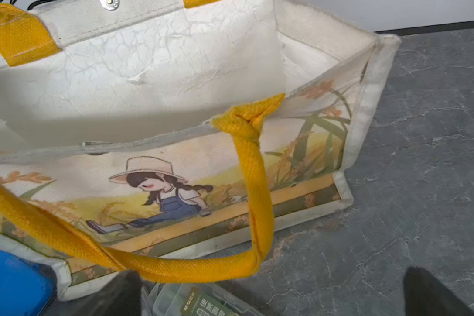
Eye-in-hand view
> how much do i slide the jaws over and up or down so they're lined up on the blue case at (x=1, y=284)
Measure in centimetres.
left: 29, down: 19
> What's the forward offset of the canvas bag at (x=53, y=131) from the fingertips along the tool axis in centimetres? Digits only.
16
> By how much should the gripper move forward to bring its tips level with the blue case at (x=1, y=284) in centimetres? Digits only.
14
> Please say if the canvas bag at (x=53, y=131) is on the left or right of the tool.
left
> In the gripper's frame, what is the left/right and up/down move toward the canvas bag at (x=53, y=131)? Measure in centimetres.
left: 19, down: 4
